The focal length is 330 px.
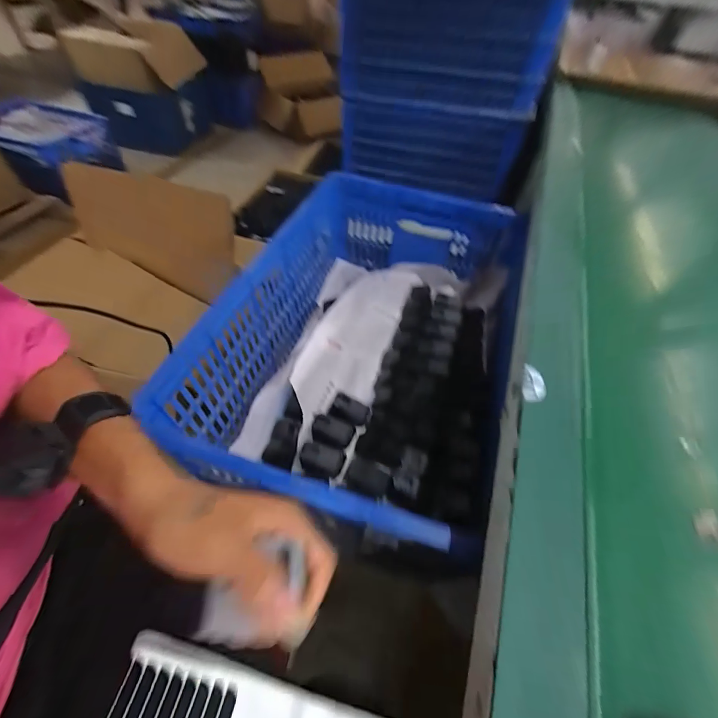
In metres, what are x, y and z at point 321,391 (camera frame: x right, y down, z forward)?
(-0.068, 0.058, 0.604)

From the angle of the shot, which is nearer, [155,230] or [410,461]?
[410,461]

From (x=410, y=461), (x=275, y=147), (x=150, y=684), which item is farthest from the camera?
(x=275, y=147)

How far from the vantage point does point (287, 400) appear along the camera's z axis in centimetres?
62.2

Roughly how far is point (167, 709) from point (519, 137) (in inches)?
52.74

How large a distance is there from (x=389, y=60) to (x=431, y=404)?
962 mm

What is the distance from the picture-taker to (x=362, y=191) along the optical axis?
30.77 inches

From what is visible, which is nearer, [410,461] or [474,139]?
[410,461]

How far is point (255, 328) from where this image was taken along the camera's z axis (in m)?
0.587

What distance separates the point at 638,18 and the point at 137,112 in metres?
2.557

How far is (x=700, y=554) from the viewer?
1066 mm

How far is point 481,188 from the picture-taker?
46.56 inches

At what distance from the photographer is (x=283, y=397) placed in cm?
62.3

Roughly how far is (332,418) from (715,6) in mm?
1686

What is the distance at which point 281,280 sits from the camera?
0.643 meters

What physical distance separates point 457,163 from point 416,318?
2.539 feet

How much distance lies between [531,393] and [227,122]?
2738 mm

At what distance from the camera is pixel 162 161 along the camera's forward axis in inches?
88.56

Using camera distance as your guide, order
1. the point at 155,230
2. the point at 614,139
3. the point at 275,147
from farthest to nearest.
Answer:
the point at 275,147
the point at 155,230
the point at 614,139

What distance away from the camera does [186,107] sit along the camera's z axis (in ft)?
6.994

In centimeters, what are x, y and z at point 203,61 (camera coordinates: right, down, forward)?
(-91.9, -176.2, 198.2)

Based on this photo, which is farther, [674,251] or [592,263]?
[674,251]

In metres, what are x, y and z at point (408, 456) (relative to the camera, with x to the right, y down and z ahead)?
(0.074, 0.146, 0.500)
